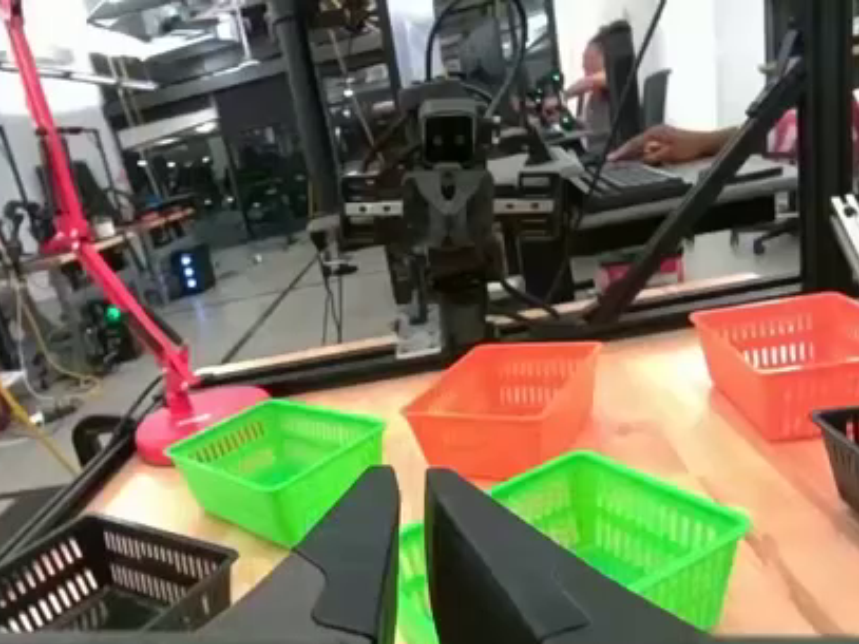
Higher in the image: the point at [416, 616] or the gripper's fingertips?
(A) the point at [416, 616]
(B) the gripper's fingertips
B
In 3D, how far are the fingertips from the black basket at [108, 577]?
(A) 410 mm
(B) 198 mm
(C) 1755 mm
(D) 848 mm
A
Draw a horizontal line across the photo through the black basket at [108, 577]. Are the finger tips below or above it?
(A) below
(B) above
B
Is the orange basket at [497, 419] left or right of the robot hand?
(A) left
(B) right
B
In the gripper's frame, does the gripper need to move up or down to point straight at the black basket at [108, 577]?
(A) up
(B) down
B
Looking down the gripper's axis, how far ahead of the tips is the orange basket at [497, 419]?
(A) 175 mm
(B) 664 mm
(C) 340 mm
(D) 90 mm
C
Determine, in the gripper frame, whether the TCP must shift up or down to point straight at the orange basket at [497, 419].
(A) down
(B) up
A
